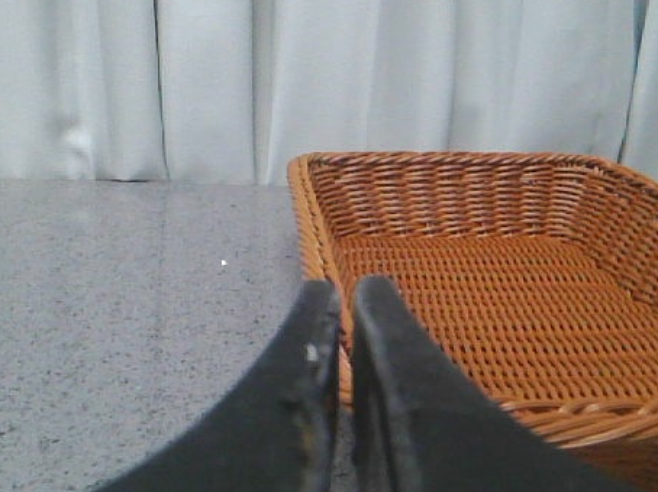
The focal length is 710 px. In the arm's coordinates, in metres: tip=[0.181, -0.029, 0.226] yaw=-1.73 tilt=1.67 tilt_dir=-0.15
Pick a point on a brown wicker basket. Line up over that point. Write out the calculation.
Brown wicker basket: at (619, 316)
Going straight down, the gripper lands: below the image
Error right in the image ≈ 0.167 m
Error up in the image ≈ 0.258 m
Image right, in the arm's axes = (cos(yaw), sin(yaw)) = (cos(-1.73), sin(-1.73)) = (-0.159, -0.987)
Image up, in the arm's axes = (-sin(yaw), cos(yaw)) = (0.987, -0.159)
Move = error right * image right + error up * image up = 0.167 * (-0.159, -0.987) + 0.258 * (0.987, -0.159) = (0.228, -0.206) m
Goal = tip + move = (0.181, -0.029) + (0.228, -0.206) = (0.409, -0.235) m
Length of the move = sqrt(0.228^2 + (-0.206)^2) = 0.307 m
Lined up before moving (within 0.02 m)? 0.307 >= 0.02, so no
